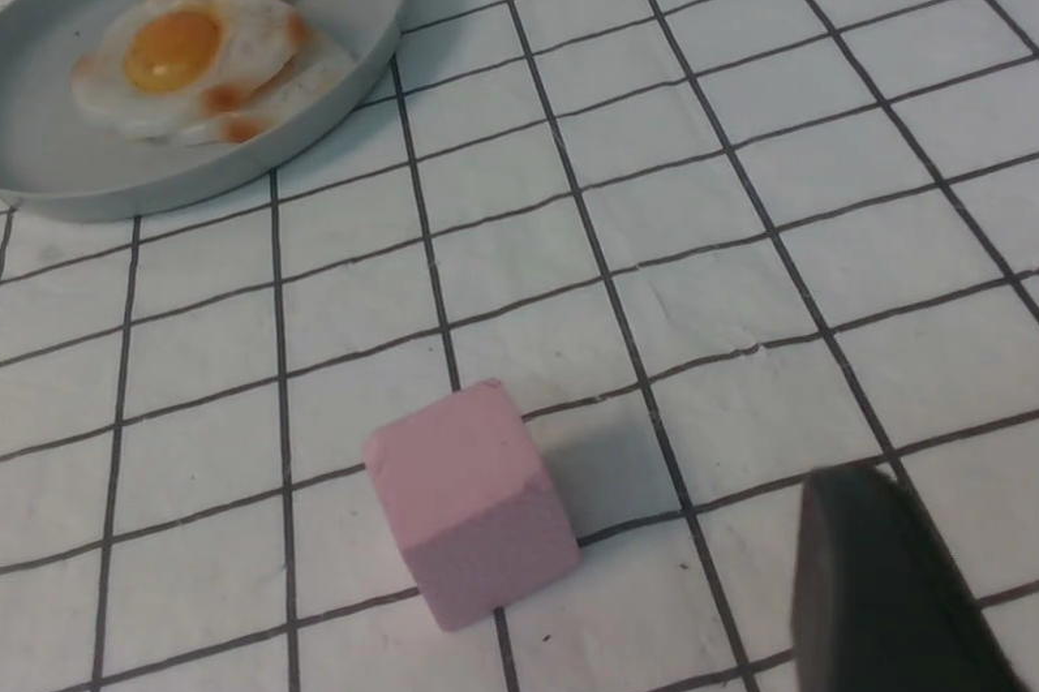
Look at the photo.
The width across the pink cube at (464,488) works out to 3 cm.
